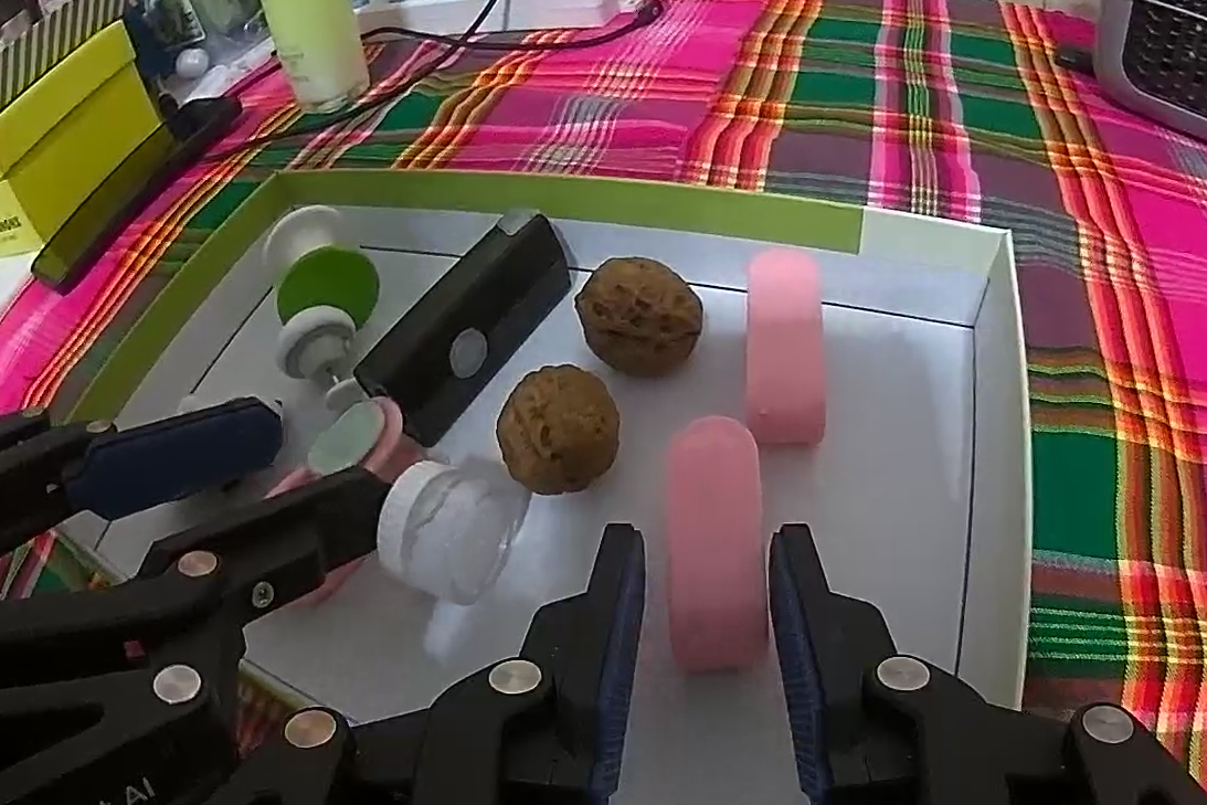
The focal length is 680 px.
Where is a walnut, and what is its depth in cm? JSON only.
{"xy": [639, 315], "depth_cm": 15.7}
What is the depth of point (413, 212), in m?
0.200
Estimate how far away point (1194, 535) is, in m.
0.134
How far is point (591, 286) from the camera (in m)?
0.163
